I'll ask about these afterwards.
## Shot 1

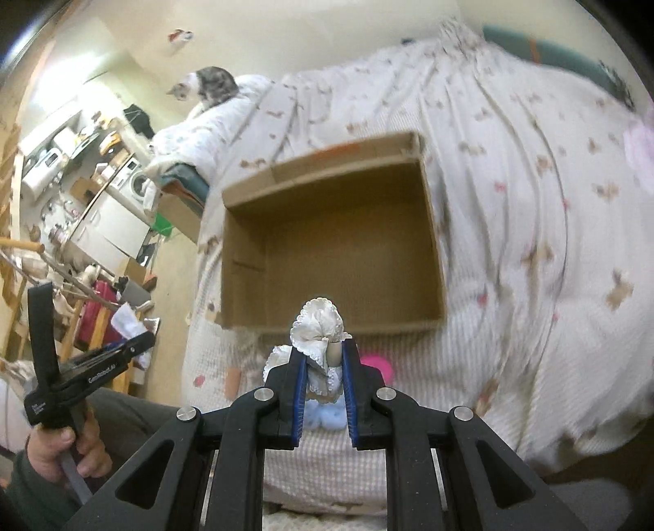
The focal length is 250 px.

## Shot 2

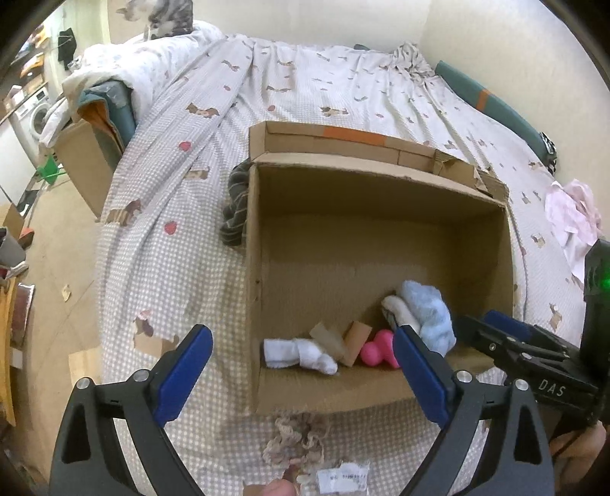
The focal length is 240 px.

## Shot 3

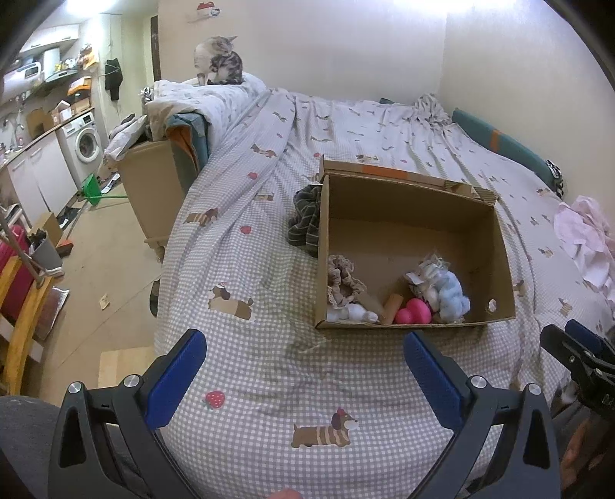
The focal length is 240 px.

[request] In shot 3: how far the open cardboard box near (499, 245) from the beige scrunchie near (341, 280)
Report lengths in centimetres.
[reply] 25.9 cm
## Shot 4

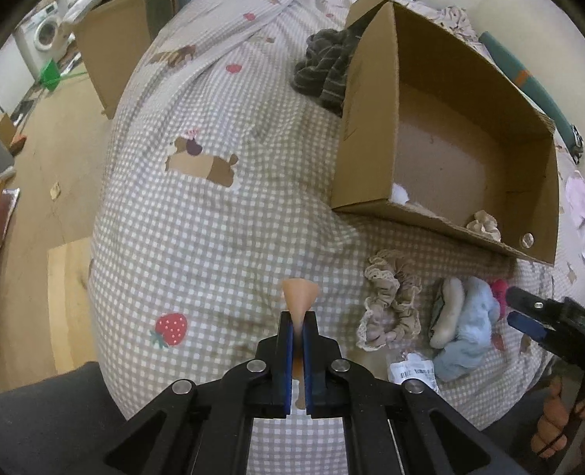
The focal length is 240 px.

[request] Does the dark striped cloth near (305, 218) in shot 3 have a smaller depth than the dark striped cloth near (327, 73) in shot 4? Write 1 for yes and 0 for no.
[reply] 0
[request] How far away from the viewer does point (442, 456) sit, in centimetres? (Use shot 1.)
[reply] 5.7 cm
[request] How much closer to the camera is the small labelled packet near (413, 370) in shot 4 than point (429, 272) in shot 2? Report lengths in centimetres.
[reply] 12.8 cm
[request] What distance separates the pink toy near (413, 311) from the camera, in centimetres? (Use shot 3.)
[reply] 29.3 cm
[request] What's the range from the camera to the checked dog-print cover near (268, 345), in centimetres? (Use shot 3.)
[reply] 27.4 cm
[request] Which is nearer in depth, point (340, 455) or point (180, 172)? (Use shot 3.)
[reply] point (340, 455)
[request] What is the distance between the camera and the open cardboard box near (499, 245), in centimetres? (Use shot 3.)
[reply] 27.2 cm
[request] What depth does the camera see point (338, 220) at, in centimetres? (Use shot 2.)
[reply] 27.0 cm
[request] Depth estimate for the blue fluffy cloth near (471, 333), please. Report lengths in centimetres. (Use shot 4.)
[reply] 14.2 cm
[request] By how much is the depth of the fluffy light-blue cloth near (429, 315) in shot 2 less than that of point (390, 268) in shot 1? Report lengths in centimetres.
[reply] 13.7 cm
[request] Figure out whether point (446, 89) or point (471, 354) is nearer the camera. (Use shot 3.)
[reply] point (471, 354)
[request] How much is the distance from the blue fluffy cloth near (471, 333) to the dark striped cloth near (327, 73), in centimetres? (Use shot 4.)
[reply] 29.5 cm
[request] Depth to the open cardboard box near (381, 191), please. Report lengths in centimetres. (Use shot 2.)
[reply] 19.9 cm
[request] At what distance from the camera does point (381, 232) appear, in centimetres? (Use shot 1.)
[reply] 35.4 cm
